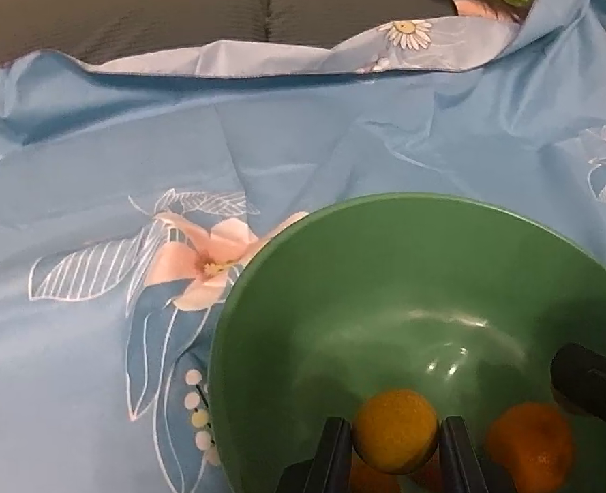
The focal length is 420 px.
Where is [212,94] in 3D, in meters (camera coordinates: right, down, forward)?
(-0.114, -0.182, 0.475)

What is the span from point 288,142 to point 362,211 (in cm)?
21.4

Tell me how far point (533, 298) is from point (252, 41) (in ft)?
1.464

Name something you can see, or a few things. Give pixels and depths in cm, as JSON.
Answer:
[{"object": "round yellow fruit", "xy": [396, 430], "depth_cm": 10.2}, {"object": "blue flowered cloth", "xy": [58, 208], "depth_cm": 30.5}, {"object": "orange fruit", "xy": [529, 446], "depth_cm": 14.3}, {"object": "green bowl", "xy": [291, 290], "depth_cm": 18.7}]

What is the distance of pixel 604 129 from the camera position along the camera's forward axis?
1.555 feet

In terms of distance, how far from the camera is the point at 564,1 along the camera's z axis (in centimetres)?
44.4

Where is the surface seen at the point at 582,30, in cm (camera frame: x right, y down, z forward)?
(39.6, -36.2, 48.5)

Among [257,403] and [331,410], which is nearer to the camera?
[257,403]

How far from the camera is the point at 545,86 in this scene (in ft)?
1.651

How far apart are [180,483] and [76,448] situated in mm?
62

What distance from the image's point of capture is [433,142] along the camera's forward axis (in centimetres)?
42.8

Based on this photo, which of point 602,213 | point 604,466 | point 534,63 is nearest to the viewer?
point 604,466

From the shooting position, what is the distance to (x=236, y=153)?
1.197ft

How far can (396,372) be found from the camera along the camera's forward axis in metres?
0.210

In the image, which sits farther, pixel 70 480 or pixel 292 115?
pixel 292 115

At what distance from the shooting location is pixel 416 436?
100 mm

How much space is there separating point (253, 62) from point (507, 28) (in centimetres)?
33.9

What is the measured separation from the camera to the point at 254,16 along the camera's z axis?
0.476 meters
